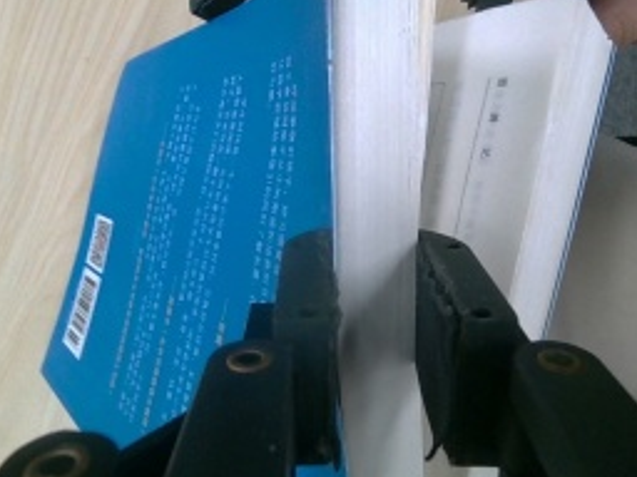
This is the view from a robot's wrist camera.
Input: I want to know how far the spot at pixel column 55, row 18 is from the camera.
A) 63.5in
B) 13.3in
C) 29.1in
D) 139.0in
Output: B)
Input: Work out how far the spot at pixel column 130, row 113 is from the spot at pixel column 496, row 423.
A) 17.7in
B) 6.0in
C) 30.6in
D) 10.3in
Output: D)
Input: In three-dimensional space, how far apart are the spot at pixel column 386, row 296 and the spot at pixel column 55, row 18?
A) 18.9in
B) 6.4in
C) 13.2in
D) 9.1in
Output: C)
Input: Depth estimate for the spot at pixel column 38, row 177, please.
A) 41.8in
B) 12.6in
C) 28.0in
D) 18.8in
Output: B)
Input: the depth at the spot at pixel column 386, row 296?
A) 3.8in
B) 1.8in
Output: A)
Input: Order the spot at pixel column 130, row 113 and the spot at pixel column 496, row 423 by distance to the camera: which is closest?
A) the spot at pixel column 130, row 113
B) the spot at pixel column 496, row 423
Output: B)
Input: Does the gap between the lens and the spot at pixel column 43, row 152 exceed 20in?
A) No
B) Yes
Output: A)
